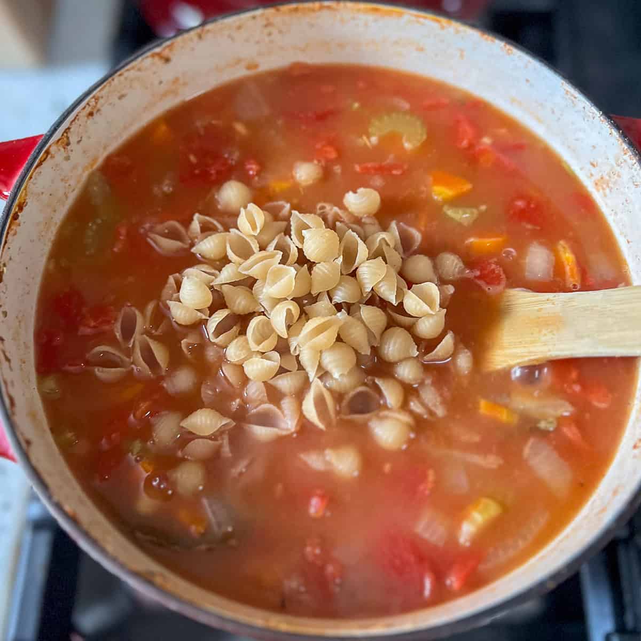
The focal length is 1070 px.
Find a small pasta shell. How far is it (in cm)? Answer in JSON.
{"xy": [205, 422], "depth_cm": 37.7}
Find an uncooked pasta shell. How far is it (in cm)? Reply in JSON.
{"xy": [319, 406], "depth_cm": 38.3}
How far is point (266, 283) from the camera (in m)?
0.387
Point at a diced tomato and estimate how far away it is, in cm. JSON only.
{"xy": [381, 167], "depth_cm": 43.1}
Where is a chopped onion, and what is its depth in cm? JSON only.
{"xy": [539, 404], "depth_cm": 39.0}
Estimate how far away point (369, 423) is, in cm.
38.6
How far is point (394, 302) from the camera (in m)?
0.392
